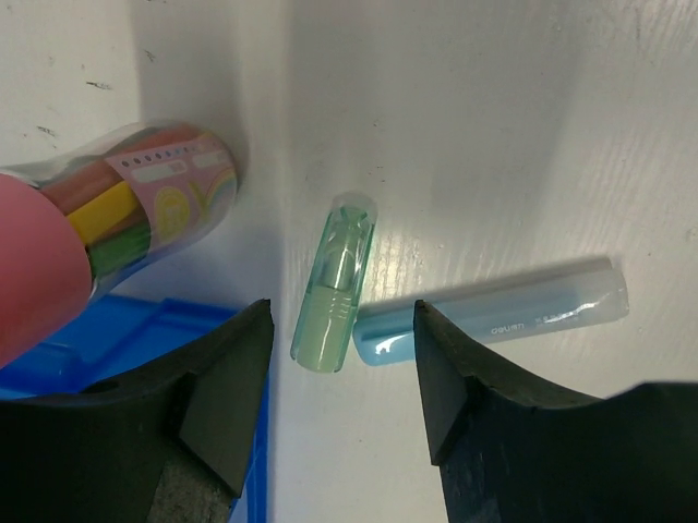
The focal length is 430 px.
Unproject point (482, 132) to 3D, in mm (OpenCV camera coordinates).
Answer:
(48, -49, 165)

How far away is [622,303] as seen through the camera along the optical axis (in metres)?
0.179

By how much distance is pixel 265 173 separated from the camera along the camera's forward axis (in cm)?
18.5

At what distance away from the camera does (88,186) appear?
10.9 centimetres

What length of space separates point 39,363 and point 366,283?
133mm

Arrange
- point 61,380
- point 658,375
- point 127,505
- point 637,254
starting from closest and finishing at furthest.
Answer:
point 127,505 < point 61,380 < point 637,254 < point 658,375

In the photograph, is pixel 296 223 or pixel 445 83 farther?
pixel 296 223

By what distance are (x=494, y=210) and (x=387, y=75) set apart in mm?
69

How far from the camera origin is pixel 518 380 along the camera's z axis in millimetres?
80

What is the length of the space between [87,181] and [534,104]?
5.86 inches

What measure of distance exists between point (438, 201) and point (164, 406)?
0.137m

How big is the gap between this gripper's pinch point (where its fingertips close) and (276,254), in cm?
6.4

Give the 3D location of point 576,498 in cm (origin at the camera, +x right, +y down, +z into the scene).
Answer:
(2.3, 2.5, 4.4)

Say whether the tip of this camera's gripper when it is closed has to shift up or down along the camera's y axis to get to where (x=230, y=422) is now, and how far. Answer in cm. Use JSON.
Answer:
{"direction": "down", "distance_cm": 2.0}

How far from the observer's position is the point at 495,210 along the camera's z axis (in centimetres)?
17.7

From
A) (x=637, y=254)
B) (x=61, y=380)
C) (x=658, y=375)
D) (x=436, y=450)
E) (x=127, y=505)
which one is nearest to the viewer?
(x=127, y=505)

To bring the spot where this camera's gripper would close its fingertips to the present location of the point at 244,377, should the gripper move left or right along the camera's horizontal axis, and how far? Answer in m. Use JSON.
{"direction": "left", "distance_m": 0.024}

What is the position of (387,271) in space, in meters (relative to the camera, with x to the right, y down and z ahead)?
(0.013, 0.006, 0.195)

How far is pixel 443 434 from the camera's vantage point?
0.095m

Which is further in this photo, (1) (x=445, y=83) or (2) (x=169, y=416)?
(1) (x=445, y=83)

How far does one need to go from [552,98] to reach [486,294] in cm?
8.3

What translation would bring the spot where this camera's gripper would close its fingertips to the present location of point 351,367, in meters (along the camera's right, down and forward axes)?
(0.002, 0.037, 0.072)

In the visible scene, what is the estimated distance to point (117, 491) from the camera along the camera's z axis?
0.060m

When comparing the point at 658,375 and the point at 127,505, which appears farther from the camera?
the point at 658,375

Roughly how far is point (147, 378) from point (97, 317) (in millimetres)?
145

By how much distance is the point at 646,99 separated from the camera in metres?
0.152

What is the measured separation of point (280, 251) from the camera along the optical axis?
19.9cm
